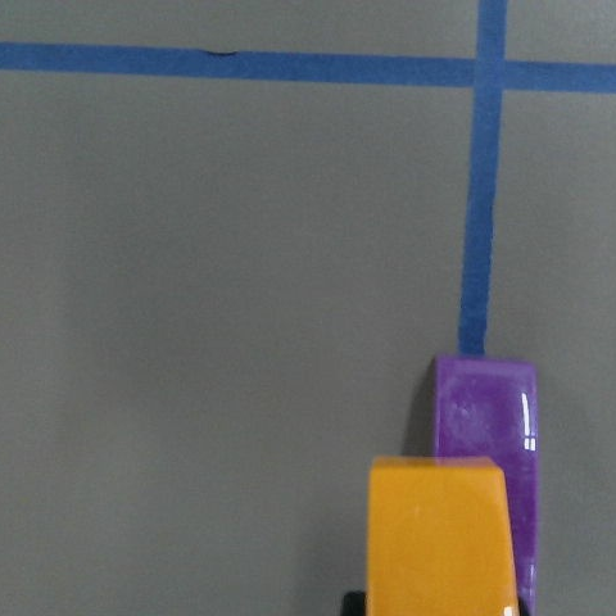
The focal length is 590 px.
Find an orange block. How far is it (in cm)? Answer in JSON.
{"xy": [439, 551], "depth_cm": 13.8}
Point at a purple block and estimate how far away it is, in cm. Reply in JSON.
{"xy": [484, 397], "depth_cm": 18.4}
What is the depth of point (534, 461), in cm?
17.9
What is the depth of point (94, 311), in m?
0.217
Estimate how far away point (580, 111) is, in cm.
20.6
